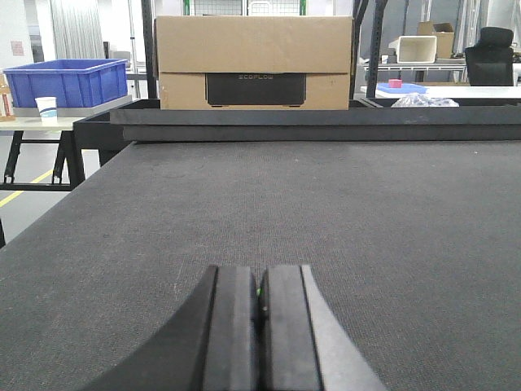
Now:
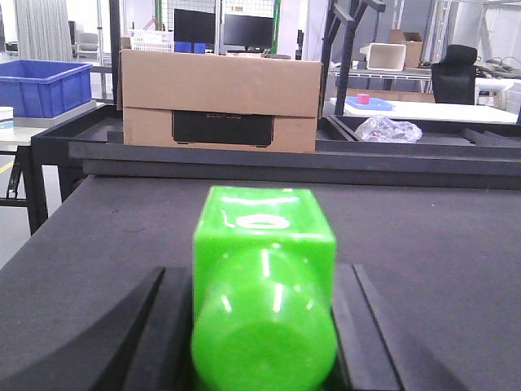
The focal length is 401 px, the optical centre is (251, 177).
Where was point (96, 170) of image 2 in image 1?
[136, 136]
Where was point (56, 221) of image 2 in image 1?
[101, 173]
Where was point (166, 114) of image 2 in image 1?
[200, 78]
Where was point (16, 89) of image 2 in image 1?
[58, 80]
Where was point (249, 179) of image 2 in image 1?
[283, 140]
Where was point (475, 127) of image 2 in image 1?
[516, 100]
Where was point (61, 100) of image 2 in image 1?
[99, 92]
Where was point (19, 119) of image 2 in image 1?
[62, 109]
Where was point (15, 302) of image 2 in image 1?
[66, 225]
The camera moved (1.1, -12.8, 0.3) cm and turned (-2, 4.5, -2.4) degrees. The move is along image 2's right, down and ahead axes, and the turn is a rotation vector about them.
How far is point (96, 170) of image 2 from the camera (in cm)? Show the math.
In image 1: (136, 136)
Lens distortion: small
Corrected for the turn = (136, 136) rotated by (2, -4.5, 2.4) degrees = (103, 115)
Shift in y = 115 - 170 = -55 px
Pixels from centre = 115 - 177 = -62 px
Depth = (focal length * move down - pixels from centre * move ahead) / shift = (401 * (-12.8) - (-62) * 0.3) / (-55) = (-5132.8 - (-18.6)) / (-55) = -5114.2 / (-55) = 93.0 cm
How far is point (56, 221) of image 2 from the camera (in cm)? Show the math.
In image 1: (101, 173)
Lens distortion: small
Corrected for the turn = (101, 173) rotated by (2, -4.5, 2.4) degrees = (64, 151)
Shift in y = 151 - 221 = -70 px
Pixels from centre = 151 - 177 = -26 px
Depth = (focal length * move down - pixels from centre * move ahead) / shift = (401 * (-12.8) - (-26) * 0.3) / (-70) = (-5132.8 - (-7.8)) / (-70) = -5125 / (-70) = 73.2 cm
